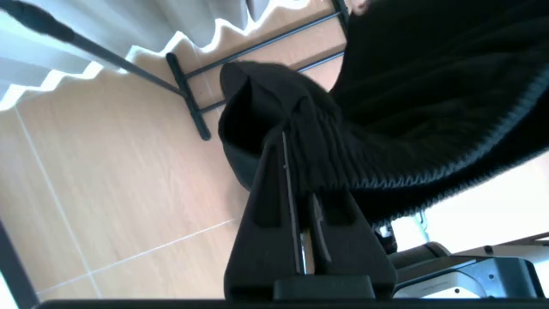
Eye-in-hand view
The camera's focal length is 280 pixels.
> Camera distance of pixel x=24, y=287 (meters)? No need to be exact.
The camera is 1.17m from pixel x=24, y=287.
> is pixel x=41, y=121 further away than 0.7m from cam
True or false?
True.
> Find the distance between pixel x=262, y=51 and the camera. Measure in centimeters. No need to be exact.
Its depth is about 122cm.
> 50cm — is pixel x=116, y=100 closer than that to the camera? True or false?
False.
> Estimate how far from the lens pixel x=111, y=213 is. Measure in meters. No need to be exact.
The depth is 1.25m.
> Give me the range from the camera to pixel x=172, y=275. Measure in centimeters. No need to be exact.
Its depth is about 125cm.
